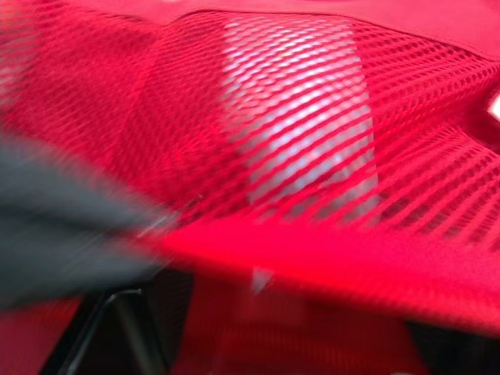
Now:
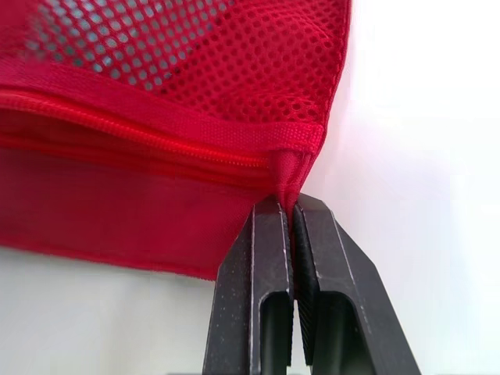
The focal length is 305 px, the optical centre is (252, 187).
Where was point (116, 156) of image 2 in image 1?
out of view
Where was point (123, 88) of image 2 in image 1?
moved
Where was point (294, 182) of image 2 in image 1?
out of view
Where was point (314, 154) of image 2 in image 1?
out of view
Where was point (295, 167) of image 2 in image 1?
out of view
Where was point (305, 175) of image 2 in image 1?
out of view
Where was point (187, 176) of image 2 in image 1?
out of view
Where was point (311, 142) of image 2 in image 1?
out of view
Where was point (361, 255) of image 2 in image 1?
on the gripper
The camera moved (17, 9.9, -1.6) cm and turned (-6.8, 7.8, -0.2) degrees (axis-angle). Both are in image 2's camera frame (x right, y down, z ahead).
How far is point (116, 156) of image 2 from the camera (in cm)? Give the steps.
Same point in image 1: out of view, so can't triangulate
Depth by eye ≈ 10.4 cm
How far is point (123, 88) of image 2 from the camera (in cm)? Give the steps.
Same point in image 1: it moved, so can't triangulate
Depth by eye ≈ 9.5 cm
